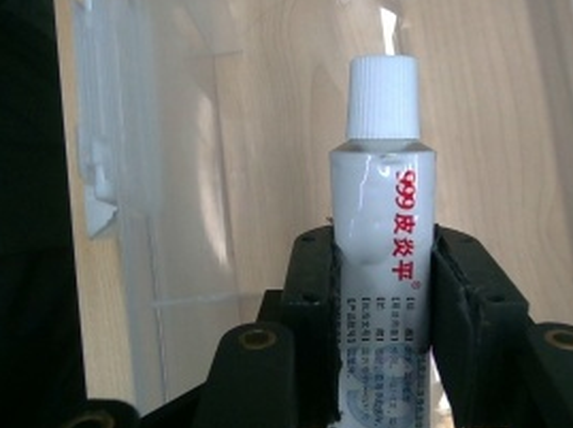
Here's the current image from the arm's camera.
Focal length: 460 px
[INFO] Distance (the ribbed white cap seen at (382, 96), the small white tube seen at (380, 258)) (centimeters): 3.3
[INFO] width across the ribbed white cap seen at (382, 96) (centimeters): 1.4
